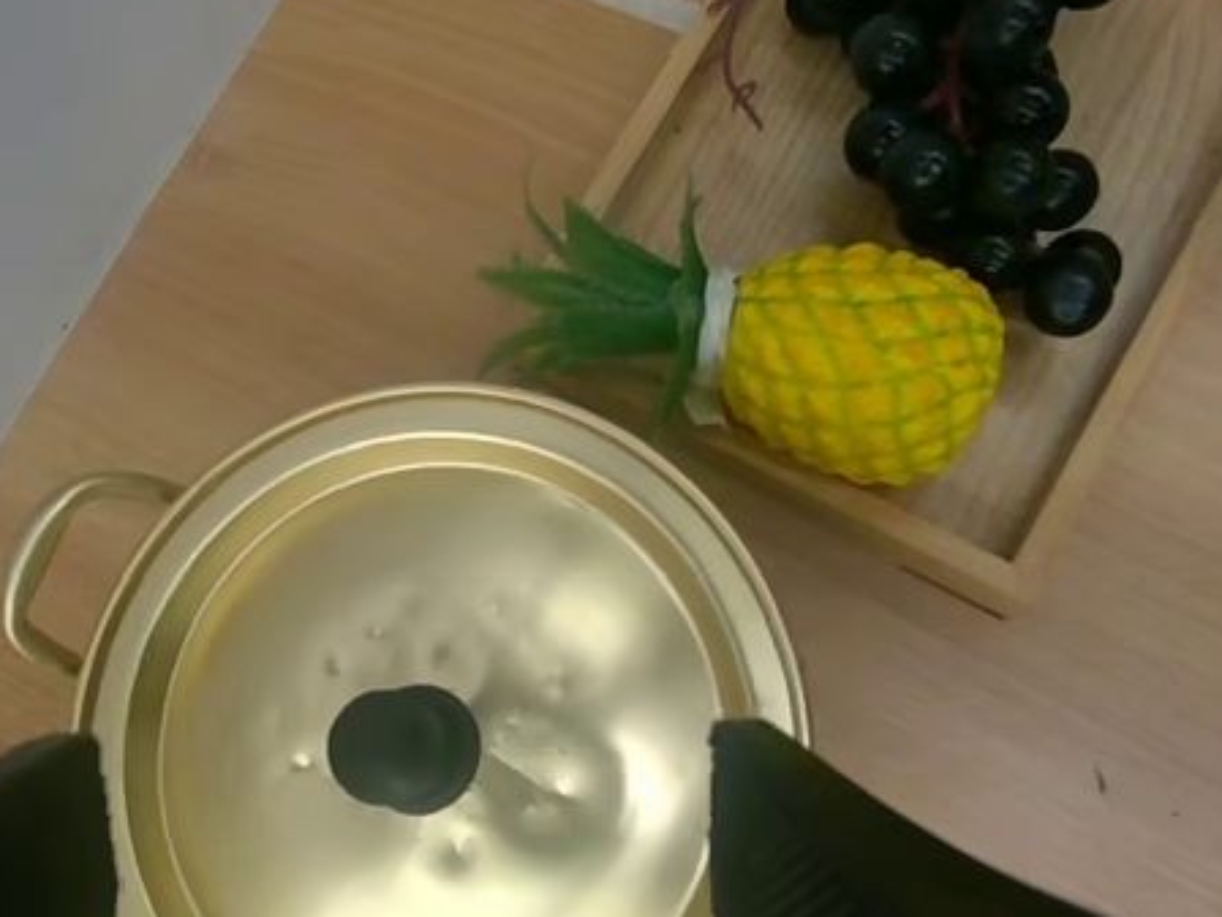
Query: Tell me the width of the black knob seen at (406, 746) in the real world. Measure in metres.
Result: 0.03 m
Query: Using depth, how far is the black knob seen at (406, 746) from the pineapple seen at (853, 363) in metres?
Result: 0.13 m
